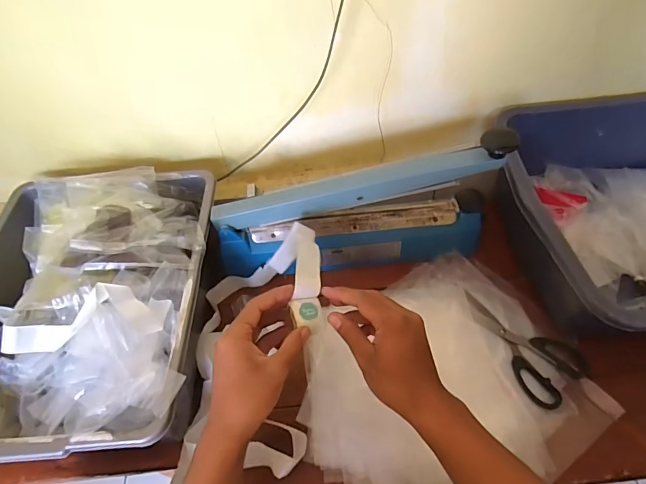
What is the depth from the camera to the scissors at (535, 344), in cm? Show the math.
Edges: (466, 290), (570, 377)
Real size parallel to the image plane ≈ 18.4 cm
Size in pixels = √((570 − 466)² + (377 − 290)²) = 136 px
Focal length ≈ 410 px
Depth = focal length × real size / size in pixels = 410 × 18.4 / 136 = 55.5 cm
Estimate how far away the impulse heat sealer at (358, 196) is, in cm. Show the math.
Edges: (215, 227), (520, 142)
Real size parallel to the image plane ≈ 44.5 cm
Size in pixels = √((520 − 215)² + (227 − 142)²) = 317 px
Depth = focal length × real size / size in pixels = 410 × 44.5 / 317 = 57.6 cm
